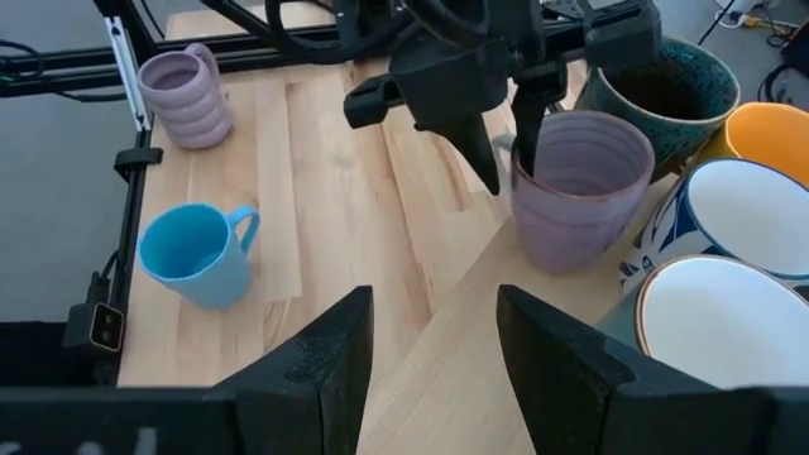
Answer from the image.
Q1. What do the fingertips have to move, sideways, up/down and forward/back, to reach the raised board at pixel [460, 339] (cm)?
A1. Right 3.3 cm; down 12.7 cm; forward 16.0 cm.

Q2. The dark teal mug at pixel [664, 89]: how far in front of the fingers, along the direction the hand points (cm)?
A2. 26.4 cm.

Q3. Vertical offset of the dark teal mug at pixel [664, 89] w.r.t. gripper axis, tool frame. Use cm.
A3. Up 4.7 cm.

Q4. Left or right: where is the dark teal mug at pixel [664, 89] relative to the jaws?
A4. Right.

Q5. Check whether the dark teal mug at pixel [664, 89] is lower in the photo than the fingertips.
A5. No.

